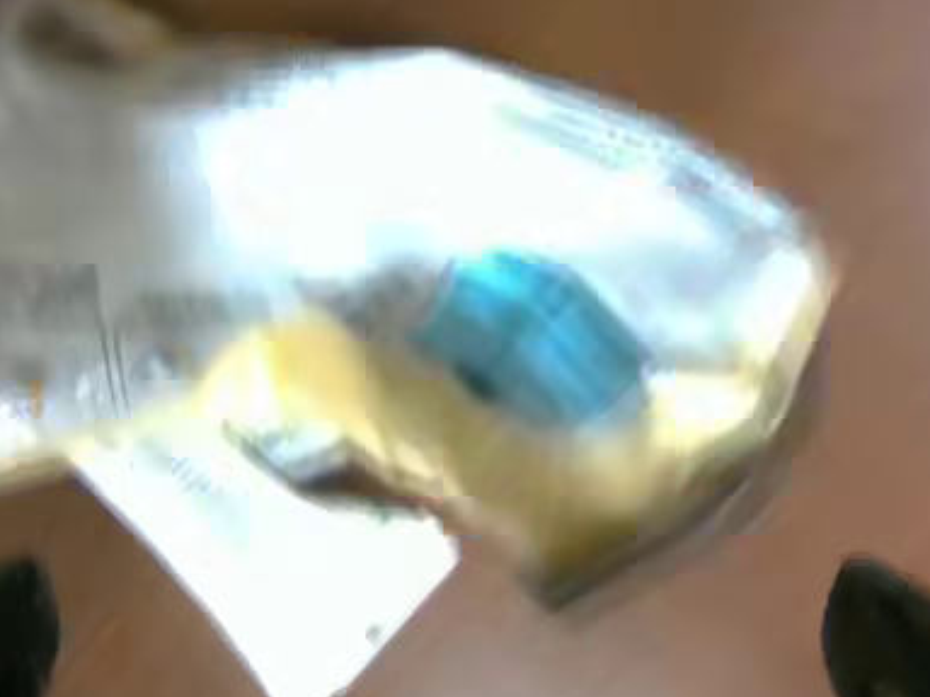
Operator: How far must the arm move sideways so the gripper is aligned with the bag at (347,337)?
[A] 2.0cm to the right [B] 2.0cm to the left
Robot: [B]
Operator: Compute the distance along the gripper's forward axis from the finger tips to the bag at (347,337).
[A] 4.1cm [B] 8.6cm
Robot: [B]
